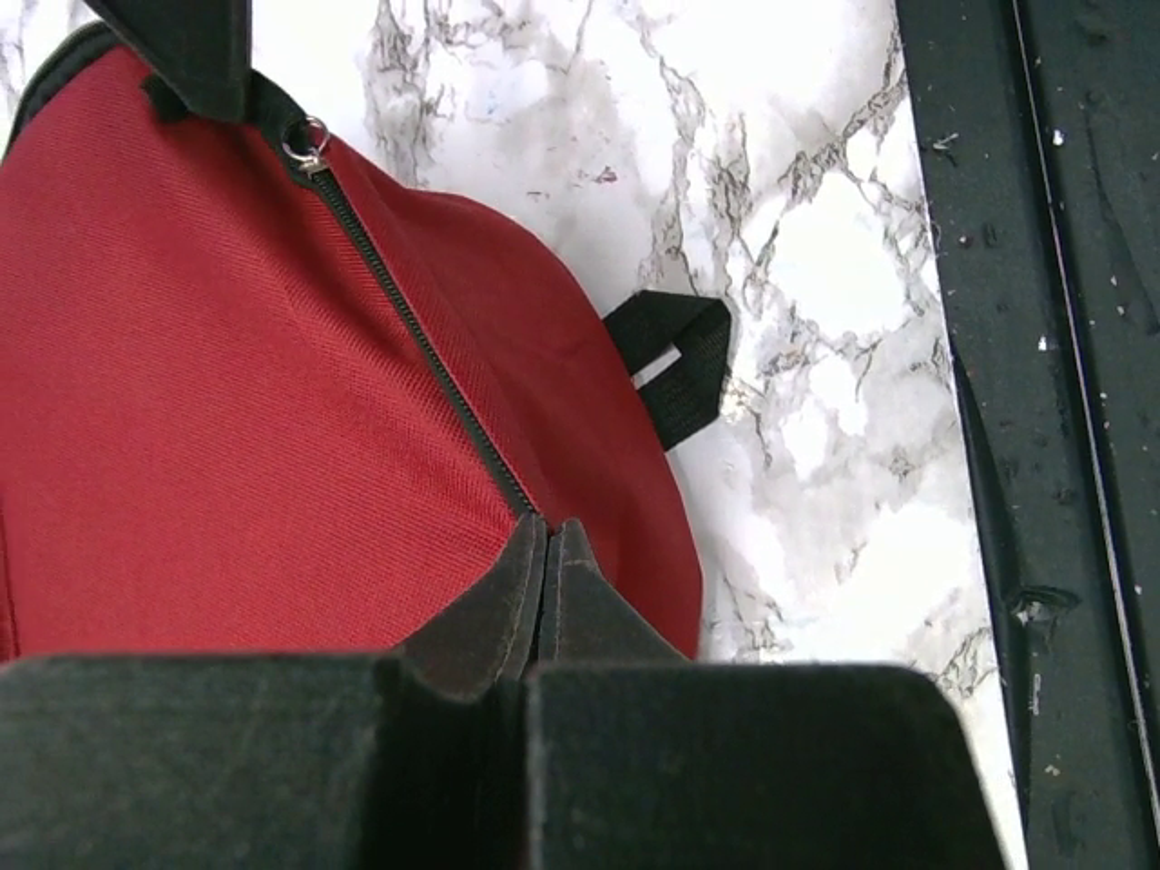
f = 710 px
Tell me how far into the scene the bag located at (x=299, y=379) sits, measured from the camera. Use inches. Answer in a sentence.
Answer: The range from the camera to the bag located at (x=299, y=379) is 7.1 in.
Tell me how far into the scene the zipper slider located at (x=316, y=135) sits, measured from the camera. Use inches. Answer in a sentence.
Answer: The range from the camera to the zipper slider located at (x=316, y=135) is 7.2 in.
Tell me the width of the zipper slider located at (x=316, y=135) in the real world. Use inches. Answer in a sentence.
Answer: A gripper closing on the zipper slider located at (x=316, y=135) needs an opening of about 0.5 in.
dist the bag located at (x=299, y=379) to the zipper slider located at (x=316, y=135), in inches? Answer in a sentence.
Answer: The bag located at (x=299, y=379) and the zipper slider located at (x=316, y=135) are 2.5 in apart.
